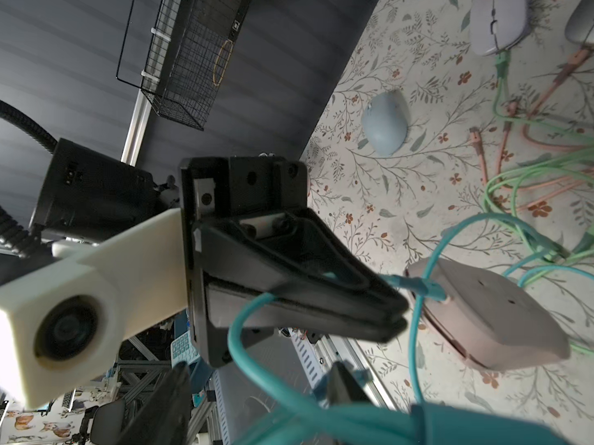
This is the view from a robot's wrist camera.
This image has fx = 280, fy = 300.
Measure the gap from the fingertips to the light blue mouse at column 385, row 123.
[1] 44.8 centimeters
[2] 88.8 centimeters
1
